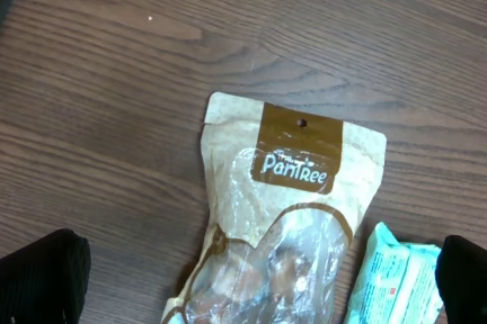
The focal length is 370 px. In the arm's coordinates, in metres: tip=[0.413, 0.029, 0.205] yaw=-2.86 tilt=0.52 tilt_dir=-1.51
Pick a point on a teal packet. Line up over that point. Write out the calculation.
Teal packet: pixel (395, 296)
Spot straight below the gripper: (227, 178)
Error right in the image ≈ 0.133 m
Error up in the image ≈ -0.094 m
Image right, in the arm's axes = (cos(yaw), sin(yaw)) = (cos(-2.86), sin(-2.86)) = (-0.961, -0.278)
Image up, in the arm's axes = (-sin(yaw), cos(yaw)) = (0.278, -0.961)
Move = error right × image right + error up × image up = 0.133 × (-0.961, -0.278) + (-0.094) × (0.278, -0.961) = (-0.154, 0.053) m
Target = tip + move = (0.413, 0.029) + (-0.154, 0.053) = (0.259, 0.082) m
Distance to move = √((-0.154)² + 0.053²) = 0.163 m
Lined up to begin with (within 0.02 m)? 0.163 ≥ 0.02, so no
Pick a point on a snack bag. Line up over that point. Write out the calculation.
Snack bag: pixel (294, 161)
Spot straight below the gripper: (227, 178)
Error right in the image ≈ 0.052 m
Error up in the image ≈ 0.013 m
Image right, in the arm's axes = (cos(yaw), sin(yaw)) = (cos(-2.86), sin(-2.86)) = (-0.961, -0.278)
Image up, in the arm's axes = (-sin(yaw), cos(yaw)) = (0.278, -0.961)
Move = error right × image right + error up × image up = 0.052 × (-0.961, -0.278) + 0.013 × (0.278, -0.961) = (-0.046, -0.027) m
Target = tip + move = (0.413, 0.029) + (-0.046, -0.027) = (0.367, 0.002) m
Distance to move = √((-0.046)² + (-0.027)²) = 0.053 m
Lined up to begin with (within 0.02 m)? 0.053 ≥ 0.02, so no
